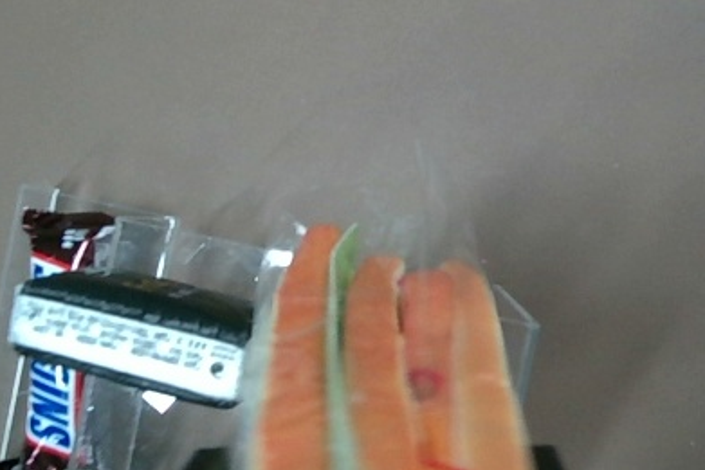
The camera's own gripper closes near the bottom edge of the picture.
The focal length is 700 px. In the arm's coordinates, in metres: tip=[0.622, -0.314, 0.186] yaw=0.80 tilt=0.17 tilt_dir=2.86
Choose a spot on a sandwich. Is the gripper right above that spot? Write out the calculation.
Sandwich: pixel (390, 411)
Where the gripper would land: (380, 467)
Gap right in the image ≈ 0.006 m
Gap up in the image ≈ 0.020 m
Image right, in the arm's axes = (cos(yaw), sin(yaw)) = (cos(0.80), sin(0.80)) = (0.697, 0.717)
Image up, in the arm's axes = (-sin(yaw), cos(yaw)) = (-0.717, 0.697)
Move = gap right × image right + gap up × image up = 0.006 × (0.697, 0.717) + 0.020 × (-0.717, 0.697) = (-0.010, 0.018) m
New position = tip + move = (0.622, -0.314) + (-0.010, 0.018) = (0.612, -0.296) m
Length of the move = √((-0.010)² + 0.018²) = 0.021 m
Lined up (within 0.02 m)? 0.021 ≥ 0.02, so no
